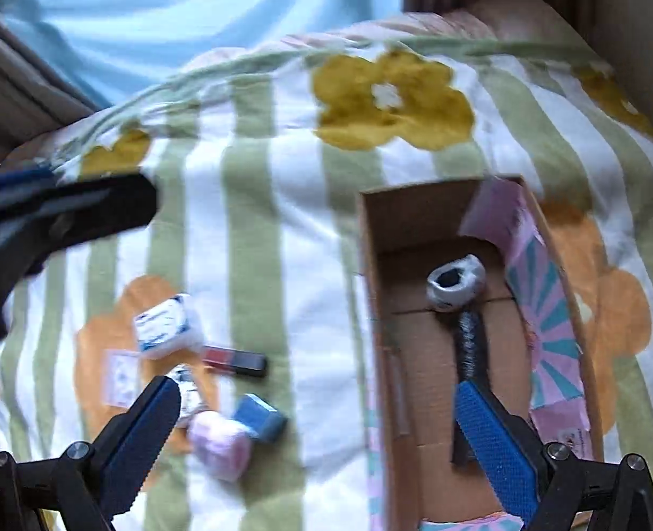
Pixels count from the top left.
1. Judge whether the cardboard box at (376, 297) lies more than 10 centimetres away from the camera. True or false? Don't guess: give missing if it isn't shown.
true
